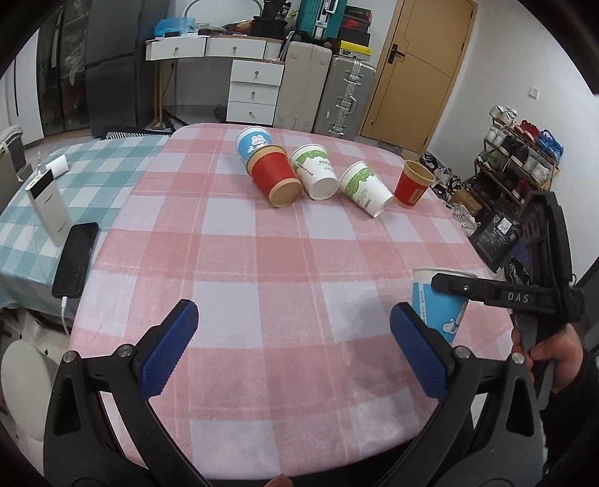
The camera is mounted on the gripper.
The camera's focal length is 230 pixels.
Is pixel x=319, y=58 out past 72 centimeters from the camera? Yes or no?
Yes.
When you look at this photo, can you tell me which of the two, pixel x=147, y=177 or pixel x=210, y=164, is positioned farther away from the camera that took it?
pixel x=210, y=164
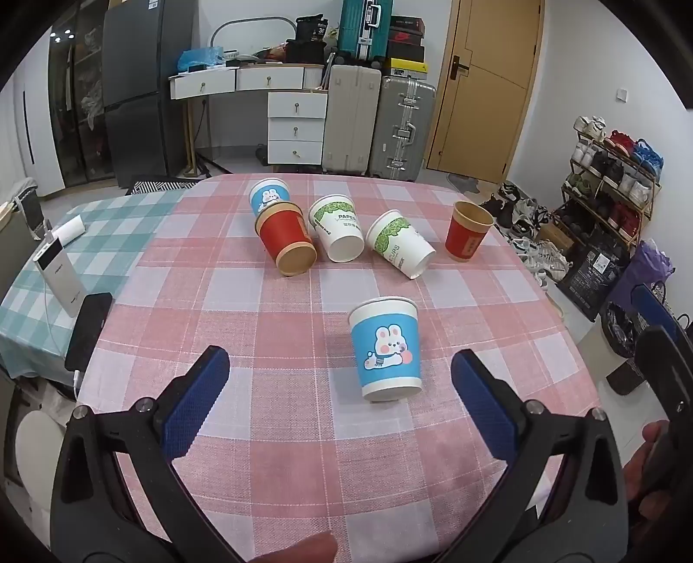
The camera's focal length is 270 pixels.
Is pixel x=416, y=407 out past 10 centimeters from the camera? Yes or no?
Yes.
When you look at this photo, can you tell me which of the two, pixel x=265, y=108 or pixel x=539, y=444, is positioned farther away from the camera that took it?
pixel x=265, y=108
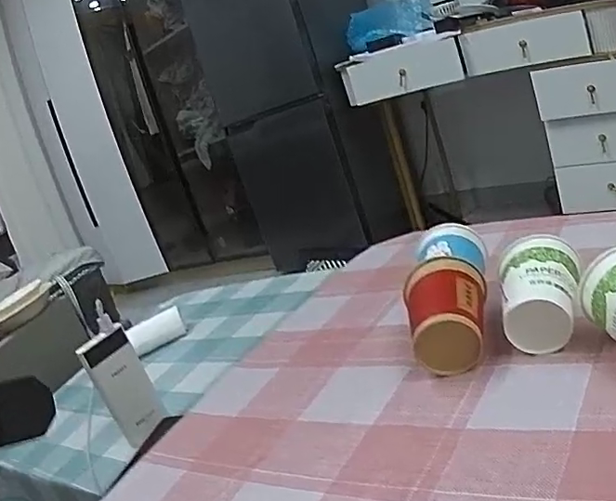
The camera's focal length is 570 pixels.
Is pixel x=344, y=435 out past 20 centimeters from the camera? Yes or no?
Yes.
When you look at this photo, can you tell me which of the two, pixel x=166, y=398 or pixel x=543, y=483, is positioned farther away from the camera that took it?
pixel x=166, y=398
